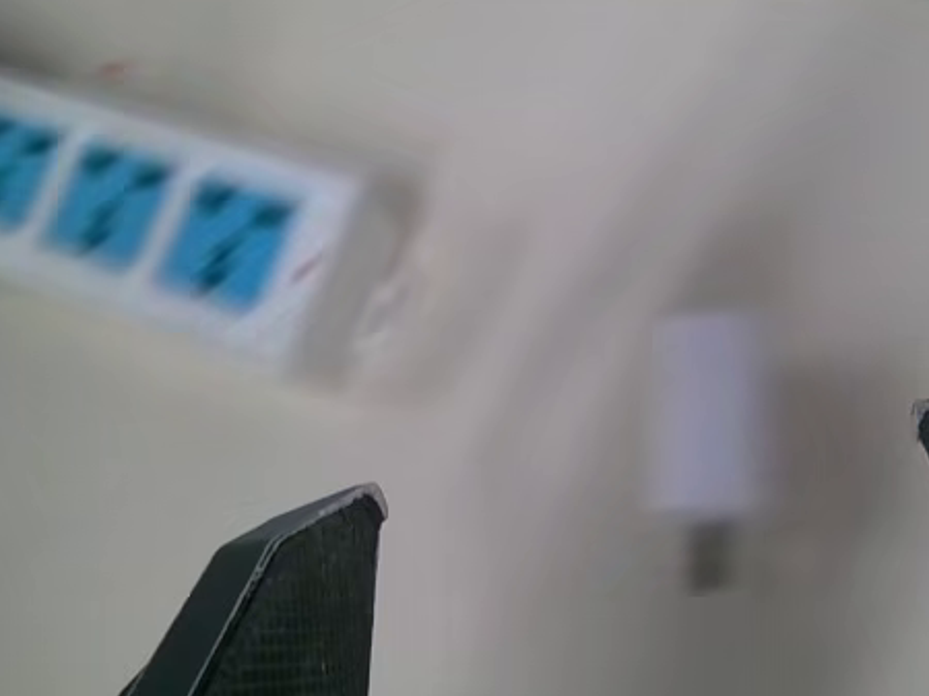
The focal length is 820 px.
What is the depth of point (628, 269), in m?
0.209
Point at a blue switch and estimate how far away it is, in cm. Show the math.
Location: (221, 261)
Edge pixels: (207, 300), (247, 191)
Apparent size = √((247 - 207)² + (300 - 191)²) = 116 px
True size ≈ 2.9 cm
Distance = focal length × true size / apparent size = 820 × 2.9 / 116 = 20.5 cm
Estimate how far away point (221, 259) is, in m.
0.198
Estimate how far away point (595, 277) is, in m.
0.210
